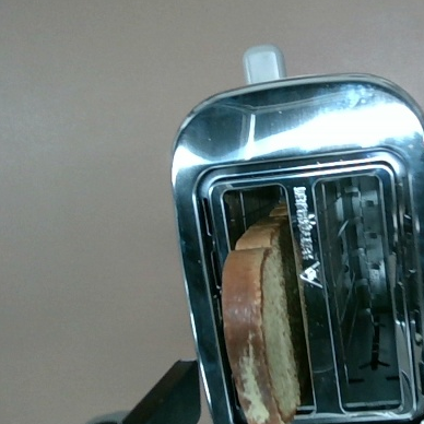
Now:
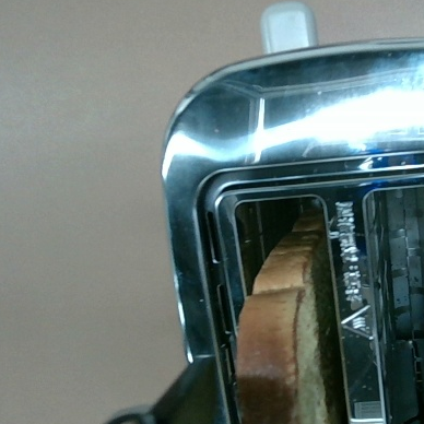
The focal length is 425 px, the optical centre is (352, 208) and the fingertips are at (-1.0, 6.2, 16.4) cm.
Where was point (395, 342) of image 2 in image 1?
[357, 311]
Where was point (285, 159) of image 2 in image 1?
[258, 158]
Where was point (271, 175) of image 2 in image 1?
[248, 170]
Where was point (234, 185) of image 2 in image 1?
[222, 178]
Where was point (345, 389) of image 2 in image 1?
[305, 327]
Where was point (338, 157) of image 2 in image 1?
[294, 156]
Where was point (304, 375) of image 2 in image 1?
[269, 306]
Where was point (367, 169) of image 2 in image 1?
[316, 165]
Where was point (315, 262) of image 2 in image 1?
[282, 235]
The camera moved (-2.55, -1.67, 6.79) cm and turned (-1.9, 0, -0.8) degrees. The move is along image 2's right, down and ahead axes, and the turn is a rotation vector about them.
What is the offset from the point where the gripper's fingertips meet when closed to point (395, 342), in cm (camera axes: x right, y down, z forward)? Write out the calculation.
Match in image 1: (357, 311)
Lens distortion: small
Corrected for the turn = (357, 311) rotated by (1.9, 0, 0.8) degrees = (356, 296)
Parallax in y = 296 - 342 = -46 px
Pixels from centre = 296 - 208 = 88 px
Depth = (focal length * move down - pixels from centre * move ahead) / parallax = (425 * (-1.67) - 88 * 6.79) / (-46) = (-709.75 - 597.52) / (-46) = -1307.27 / (-46) = 28.4 cm
Right of the camera = (x - centre x) * depth / focal length = (395 - 352) * 28.4 / 425 = 2.9 cm
Down from the camera = (y - centre y) * depth / focal length = (342 - 208) * 28.4 / 425 = 9.0 cm
From the fingertips = (right, down, depth) - fingertips = (2.9, 9.0, 28.4) - (-1.0, 6.2, 16.4) = (3.9, 2.8, 12.0) cm
Between the fingers? no
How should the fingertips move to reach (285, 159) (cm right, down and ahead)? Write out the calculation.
Match in image 1: (258, 158)
Lens distortion: small
Corrected for the turn = (258, 158) rotated by (1.9, 0, 0.8) degrees = (258, 142)
Parallax in x = 258 - 285 = -27 px
Pixels from centre = 258 - 352 = -94 px
Depth = (focal length * move right - pixels from centre * move ahead) / parallax = (425 * (-2.55) - (-94) * 6.79) / (-27) = (-1083.75 - (-638.26)) / (-27) = -445.49 / (-27) = 16.5 cm
Right of the camera = (x - centre x) * depth / focal length = (285 - 352) * 16.5 / 425 = -2.6 cm
Down from the camera = (y - centre y) * depth / focal length = (159 - 208) * 16.5 / 425 = -1.9 cm
From the fingertips = (right, down, depth) - fingertips = (-2.6, -1.9, 16.5) - (-1.0, 6.2, 16.4) = (-1.6, -8.1, 0.1) cm
Between the fingers? no
